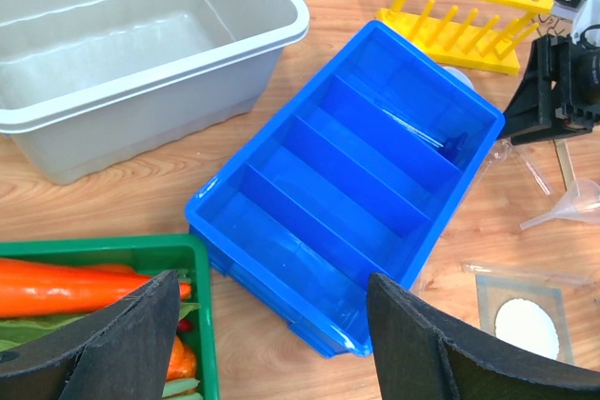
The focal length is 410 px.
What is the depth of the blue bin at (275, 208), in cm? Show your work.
True span ~ 19.6 cm
Edge pixels: (271, 119), (431, 249)
Apparent span = sqrt((431 - 271)**2 + (249 - 119)**2) = 206 px
Depth = focal length * true span / apparent span = 410 * 19.6 / 206 = 39.0 cm
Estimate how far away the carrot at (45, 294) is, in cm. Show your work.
True span ~ 3.8 cm
Edge pixels: (45, 264), (45, 314)
Apparent span = 314 - 264 = 50 px
Depth = focal length * true span / apparent span = 410 * 3.8 / 50 = 31.2 cm
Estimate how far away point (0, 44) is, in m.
0.423
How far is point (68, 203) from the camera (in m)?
0.408
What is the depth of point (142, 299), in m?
0.110
